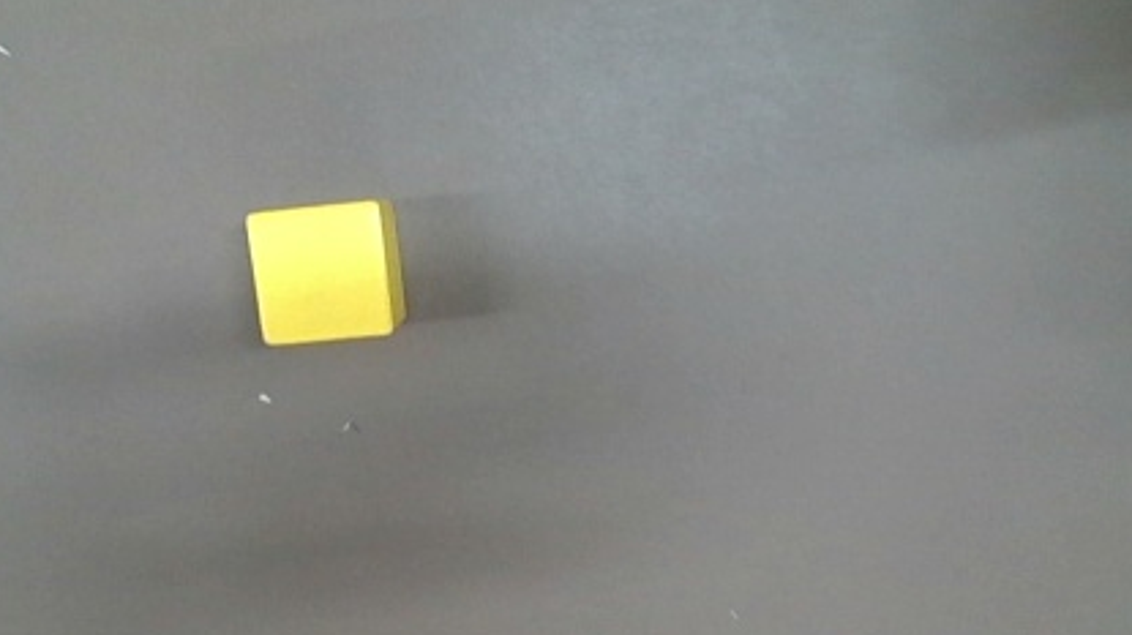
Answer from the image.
(1) Compared to 1.2 in, is the yellow block near (328, 271) wider? Write 1 for yes and 0 for no.
Solution: 1
(2) depth of the yellow block near (328, 271)
Give it in inches.
Solution: 15.3
